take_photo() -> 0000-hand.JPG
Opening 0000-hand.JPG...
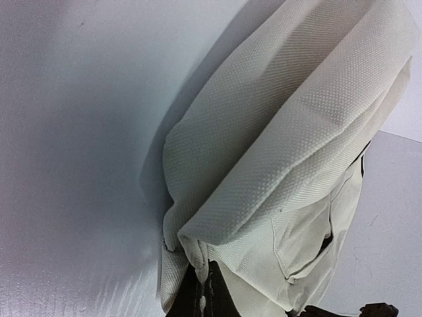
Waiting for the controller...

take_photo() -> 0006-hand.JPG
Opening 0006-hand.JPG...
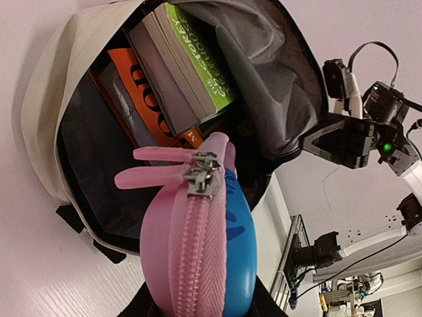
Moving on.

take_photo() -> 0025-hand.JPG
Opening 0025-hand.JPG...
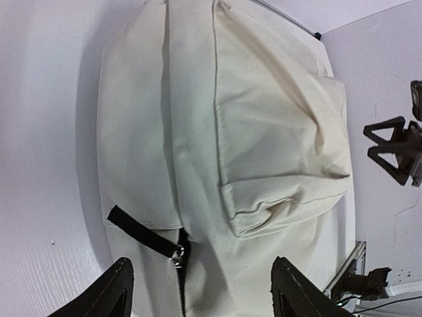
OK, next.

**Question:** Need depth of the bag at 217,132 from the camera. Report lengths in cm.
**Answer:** 14.0 centimeters.

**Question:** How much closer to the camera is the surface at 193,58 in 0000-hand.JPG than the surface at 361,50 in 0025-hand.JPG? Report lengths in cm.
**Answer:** 47.5 centimeters.

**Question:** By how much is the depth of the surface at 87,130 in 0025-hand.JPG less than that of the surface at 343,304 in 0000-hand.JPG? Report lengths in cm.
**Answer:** 34.5 centimeters.

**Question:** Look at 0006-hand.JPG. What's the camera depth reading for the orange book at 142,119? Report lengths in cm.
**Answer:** 22.3 centimeters.

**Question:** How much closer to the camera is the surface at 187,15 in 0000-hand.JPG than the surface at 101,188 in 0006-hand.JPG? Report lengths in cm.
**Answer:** 10.6 centimeters.

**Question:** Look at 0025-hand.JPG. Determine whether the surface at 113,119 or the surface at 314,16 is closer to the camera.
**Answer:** The surface at 113,119.

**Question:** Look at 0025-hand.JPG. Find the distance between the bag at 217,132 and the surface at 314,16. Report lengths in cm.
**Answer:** 65.7 centimeters.

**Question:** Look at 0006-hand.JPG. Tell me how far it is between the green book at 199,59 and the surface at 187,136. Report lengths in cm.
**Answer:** 9.1 centimeters.

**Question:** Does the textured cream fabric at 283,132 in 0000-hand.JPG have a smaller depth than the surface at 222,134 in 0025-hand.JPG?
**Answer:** Yes.

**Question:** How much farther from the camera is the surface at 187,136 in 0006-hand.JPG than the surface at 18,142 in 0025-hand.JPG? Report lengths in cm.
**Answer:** 11.1 centimeters.

